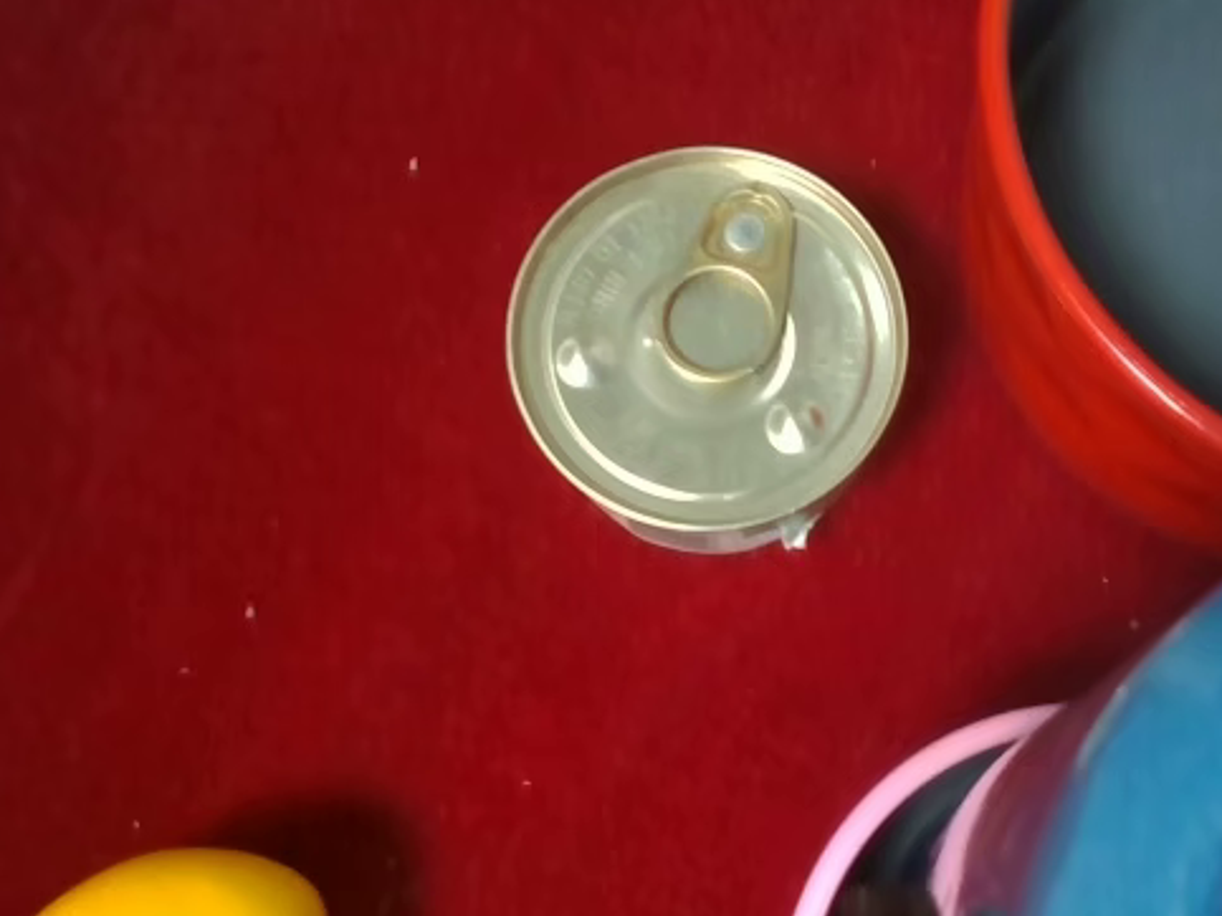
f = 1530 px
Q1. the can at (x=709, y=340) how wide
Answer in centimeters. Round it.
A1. around 7cm

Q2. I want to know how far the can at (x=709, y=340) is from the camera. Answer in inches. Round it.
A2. around 10in

